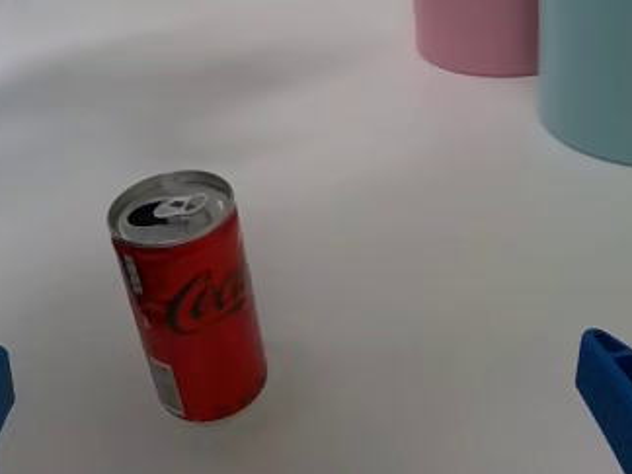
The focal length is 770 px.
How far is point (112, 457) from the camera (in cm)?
32.7
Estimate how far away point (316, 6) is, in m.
0.791
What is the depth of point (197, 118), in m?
0.600
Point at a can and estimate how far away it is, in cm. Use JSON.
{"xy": [182, 262], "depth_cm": 29.3}
